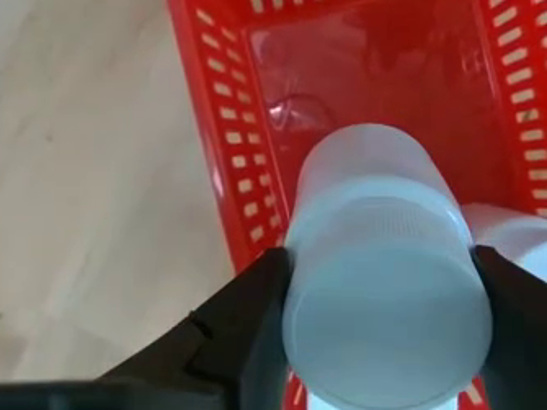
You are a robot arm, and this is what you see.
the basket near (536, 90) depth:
16.7 centimetres.
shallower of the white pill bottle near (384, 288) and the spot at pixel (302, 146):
The white pill bottle near (384, 288).
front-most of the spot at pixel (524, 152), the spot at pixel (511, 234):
The spot at pixel (511, 234).
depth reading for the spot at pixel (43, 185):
20.0 centimetres.
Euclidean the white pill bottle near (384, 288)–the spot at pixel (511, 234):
6.4 centimetres.
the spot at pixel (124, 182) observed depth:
19.9 centimetres.
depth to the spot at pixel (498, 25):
17.8 centimetres.
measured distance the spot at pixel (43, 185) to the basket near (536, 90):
17.5 centimetres.
